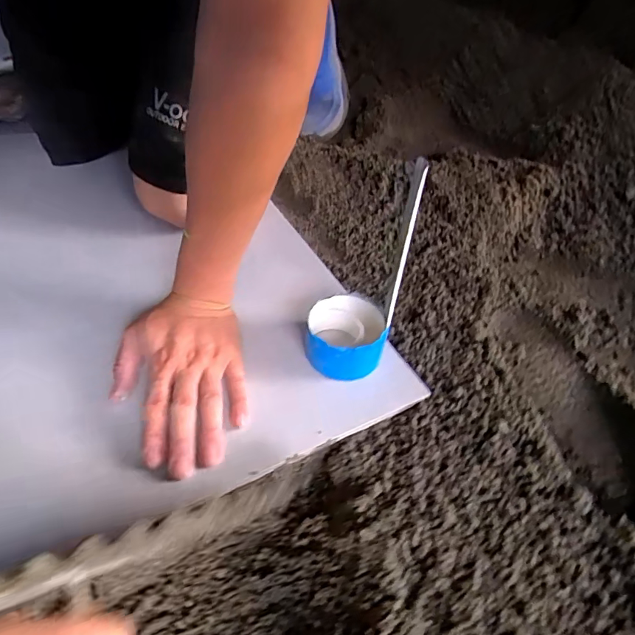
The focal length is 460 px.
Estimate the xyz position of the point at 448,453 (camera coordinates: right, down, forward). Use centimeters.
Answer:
(10.9, 11.4, 39.0)

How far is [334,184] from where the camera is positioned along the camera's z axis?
675 mm

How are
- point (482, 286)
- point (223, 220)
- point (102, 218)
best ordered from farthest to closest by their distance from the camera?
point (102, 218)
point (482, 286)
point (223, 220)

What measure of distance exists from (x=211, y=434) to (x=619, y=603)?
1.031ft

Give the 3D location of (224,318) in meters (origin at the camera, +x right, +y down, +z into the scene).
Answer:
(-0.088, 0.001, 0.437)

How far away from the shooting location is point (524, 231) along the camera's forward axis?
2.096 feet

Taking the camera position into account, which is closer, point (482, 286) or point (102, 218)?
point (482, 286)

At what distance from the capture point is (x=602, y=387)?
484 mm

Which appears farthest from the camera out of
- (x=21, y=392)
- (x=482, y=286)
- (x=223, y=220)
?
(x=482, y=286)

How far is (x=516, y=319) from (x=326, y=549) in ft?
1.136

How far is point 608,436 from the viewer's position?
1.494ft

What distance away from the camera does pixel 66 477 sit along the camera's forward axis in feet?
1.171

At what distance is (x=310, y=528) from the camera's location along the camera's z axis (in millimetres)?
378

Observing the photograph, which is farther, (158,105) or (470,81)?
(470,81)

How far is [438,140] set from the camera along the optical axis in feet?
2.826

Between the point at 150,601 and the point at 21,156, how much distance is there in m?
0.641

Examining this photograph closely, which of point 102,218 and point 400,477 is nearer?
point 400,477

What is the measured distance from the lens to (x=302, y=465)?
0.397m

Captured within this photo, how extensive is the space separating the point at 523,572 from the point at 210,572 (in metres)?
0.231

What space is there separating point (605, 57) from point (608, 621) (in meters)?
0.928

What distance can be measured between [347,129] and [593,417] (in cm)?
67.0

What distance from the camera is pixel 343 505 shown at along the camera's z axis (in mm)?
379

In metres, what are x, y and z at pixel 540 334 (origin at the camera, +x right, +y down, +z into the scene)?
(0.255, 0.019, 0.533)
